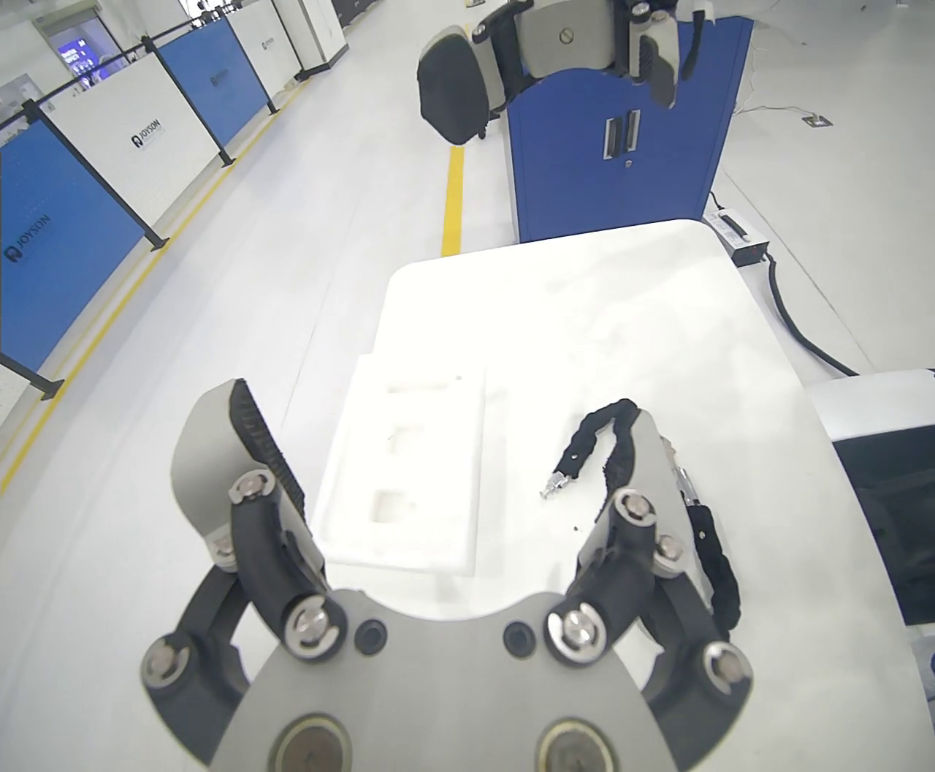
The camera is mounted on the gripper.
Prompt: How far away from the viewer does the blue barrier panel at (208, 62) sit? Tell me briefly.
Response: That's 322.3 cm.

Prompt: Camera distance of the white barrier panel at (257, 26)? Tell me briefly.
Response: Somewhere near 382.9 cm.

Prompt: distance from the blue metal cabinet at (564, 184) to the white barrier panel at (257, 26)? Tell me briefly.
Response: Just about 536.5 cm.

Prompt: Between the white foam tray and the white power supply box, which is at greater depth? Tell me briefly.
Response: The white power supply box is farther.

